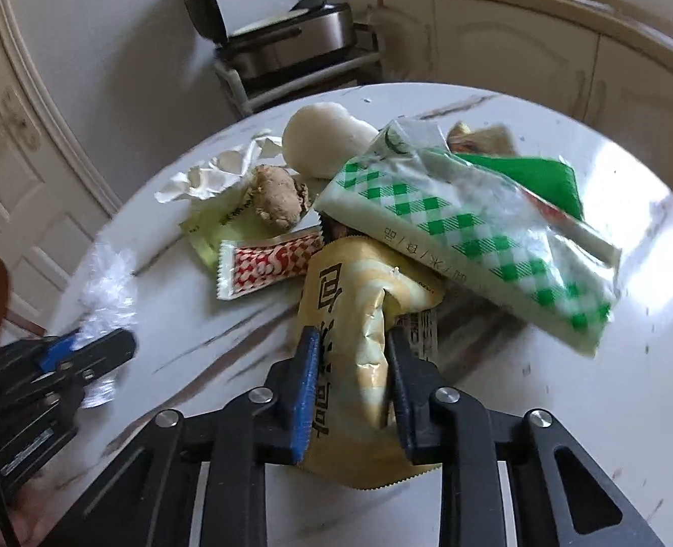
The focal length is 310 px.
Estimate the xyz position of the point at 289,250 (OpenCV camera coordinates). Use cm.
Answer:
(-2.6, -1.3, 17.1)

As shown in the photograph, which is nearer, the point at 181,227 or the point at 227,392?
the point at 227,392

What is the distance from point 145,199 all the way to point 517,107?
379mm

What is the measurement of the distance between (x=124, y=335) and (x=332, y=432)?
144 mm

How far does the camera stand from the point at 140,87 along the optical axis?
0.72 meters

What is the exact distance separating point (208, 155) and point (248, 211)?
0.14m

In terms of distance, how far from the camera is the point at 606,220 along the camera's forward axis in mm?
141

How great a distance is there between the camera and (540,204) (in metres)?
0.10

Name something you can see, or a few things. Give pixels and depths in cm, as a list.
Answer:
- red-and-white checked sachet [266,261]: 17.1 cm
- green-and-white checked bag [475,231]: 10.2 cm
- yellow packet [353,336]: 9.6 cm

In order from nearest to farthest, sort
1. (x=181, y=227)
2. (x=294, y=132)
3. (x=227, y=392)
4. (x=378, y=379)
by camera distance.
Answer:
(x=378, y=379)
(x=227, y=392)
(x=294, y=132)
(x=181, y=227)

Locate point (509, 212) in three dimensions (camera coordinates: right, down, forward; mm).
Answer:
(65, -22, 103)

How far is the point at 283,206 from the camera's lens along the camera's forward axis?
177 mm

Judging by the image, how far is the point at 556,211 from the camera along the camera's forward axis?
0.322 ft

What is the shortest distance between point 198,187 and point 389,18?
87.6cm

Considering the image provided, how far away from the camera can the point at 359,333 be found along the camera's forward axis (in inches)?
3.74

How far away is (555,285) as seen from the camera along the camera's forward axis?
89mm

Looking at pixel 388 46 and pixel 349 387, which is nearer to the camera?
pixel 349 387

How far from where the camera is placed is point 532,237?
9.7 cm
